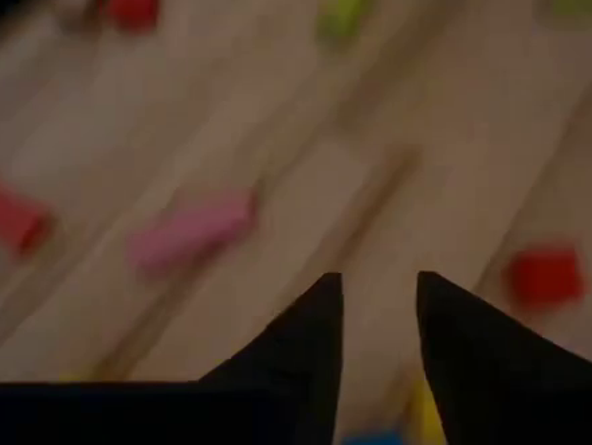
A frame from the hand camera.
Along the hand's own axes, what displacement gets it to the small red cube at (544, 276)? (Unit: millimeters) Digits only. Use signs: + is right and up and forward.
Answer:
(99, -54, 113)
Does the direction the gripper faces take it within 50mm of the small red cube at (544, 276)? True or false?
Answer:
false
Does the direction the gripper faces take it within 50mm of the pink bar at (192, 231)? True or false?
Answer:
false
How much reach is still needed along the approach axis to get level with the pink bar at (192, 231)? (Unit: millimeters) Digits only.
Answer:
141
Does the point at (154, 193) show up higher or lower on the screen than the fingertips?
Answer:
higher
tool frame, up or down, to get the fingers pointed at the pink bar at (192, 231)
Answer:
down
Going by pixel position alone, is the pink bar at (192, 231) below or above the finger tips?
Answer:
above
